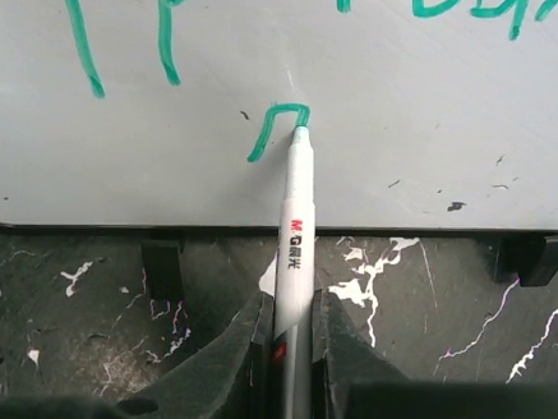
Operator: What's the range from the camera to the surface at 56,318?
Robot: 22.8cm, roughly.
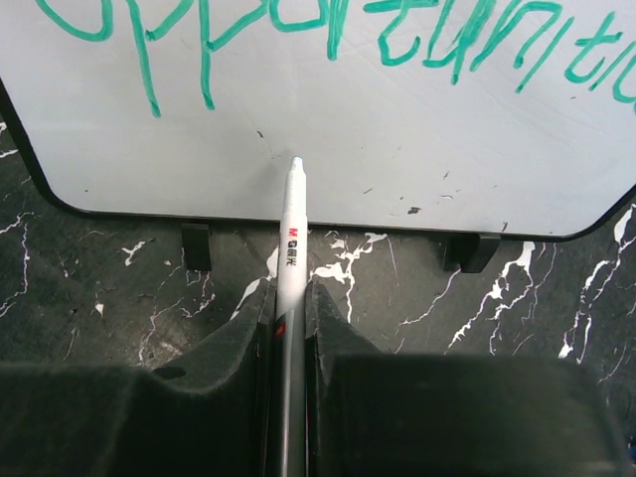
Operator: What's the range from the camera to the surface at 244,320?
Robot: 10.7cm, roughly.
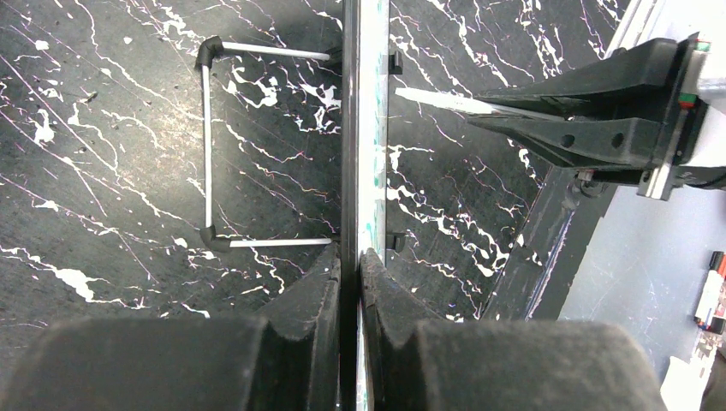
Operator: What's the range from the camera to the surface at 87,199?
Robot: 24.7cm, roughly.
